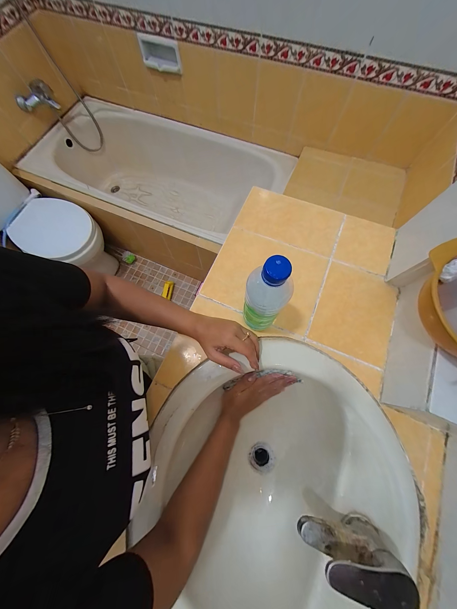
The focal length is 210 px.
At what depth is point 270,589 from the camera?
1.197 feet

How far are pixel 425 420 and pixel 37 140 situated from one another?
224.2 centimetres

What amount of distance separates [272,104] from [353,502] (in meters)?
1.482

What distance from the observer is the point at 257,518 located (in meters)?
0.439

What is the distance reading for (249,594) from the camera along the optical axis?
1.195ft

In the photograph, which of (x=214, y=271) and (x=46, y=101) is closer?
(x=214, y=271)

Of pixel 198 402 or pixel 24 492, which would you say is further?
pixel 198 402

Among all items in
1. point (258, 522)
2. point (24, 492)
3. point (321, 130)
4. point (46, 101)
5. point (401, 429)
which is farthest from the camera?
point (46, 101)

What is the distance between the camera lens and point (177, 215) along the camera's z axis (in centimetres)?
157.7

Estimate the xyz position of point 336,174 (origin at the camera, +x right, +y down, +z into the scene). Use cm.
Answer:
(52.4, -63.3, 102.2)

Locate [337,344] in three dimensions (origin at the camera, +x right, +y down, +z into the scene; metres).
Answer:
(0.223, 0.082, 0.438)

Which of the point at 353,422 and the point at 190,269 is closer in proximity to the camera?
the point at 353,422

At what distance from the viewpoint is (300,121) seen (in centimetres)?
104.7

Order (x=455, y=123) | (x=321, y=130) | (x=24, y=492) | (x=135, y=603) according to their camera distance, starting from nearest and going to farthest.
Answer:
(x=24, y=492) → (x=135, y=603) → (x=455, y=123) → (x=321, y=130)

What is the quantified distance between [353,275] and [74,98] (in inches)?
85.81

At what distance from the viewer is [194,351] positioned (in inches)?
17.25

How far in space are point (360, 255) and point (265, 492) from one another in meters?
0.574

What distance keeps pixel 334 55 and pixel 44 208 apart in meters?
1.605

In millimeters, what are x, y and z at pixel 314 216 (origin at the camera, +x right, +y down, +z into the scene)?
(215, -221, 527)

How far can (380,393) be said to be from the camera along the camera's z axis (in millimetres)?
408

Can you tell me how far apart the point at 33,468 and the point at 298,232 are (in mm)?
566

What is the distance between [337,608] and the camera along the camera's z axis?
0.336 meters

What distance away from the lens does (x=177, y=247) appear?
113.6 cm
